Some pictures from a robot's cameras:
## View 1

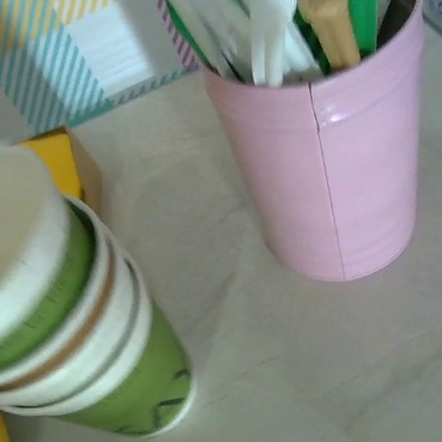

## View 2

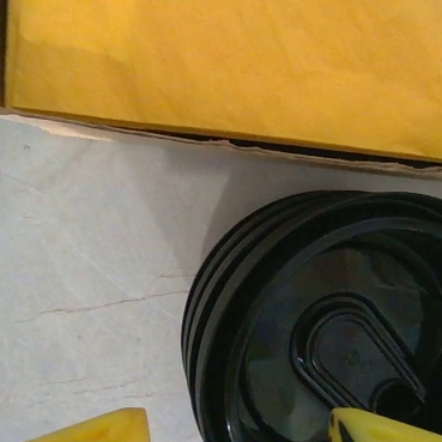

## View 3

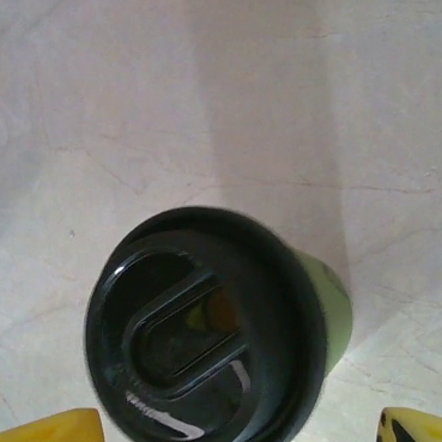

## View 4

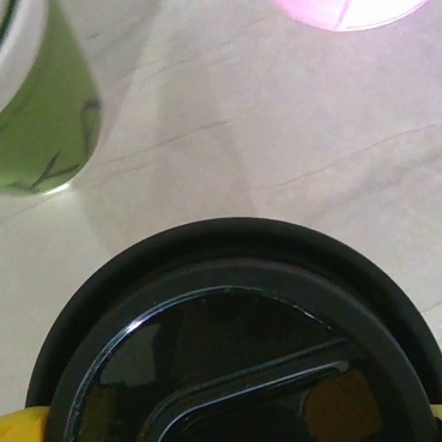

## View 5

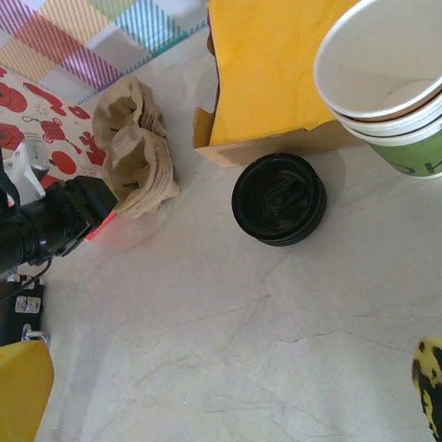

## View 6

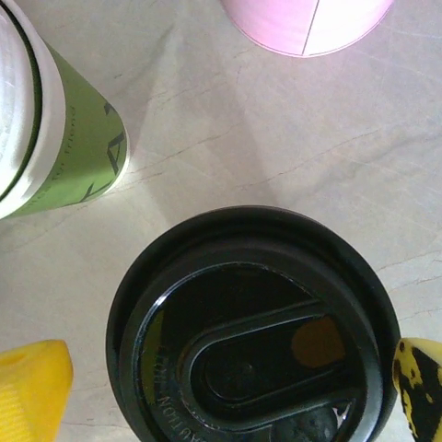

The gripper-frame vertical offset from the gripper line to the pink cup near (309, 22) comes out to 3.2 inches up.
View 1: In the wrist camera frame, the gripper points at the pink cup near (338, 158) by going up.
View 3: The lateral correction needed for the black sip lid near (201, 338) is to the left.
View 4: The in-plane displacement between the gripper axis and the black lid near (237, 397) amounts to 0.0 inches left and 0.5 inches up.
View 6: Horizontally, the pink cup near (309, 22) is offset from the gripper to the right.
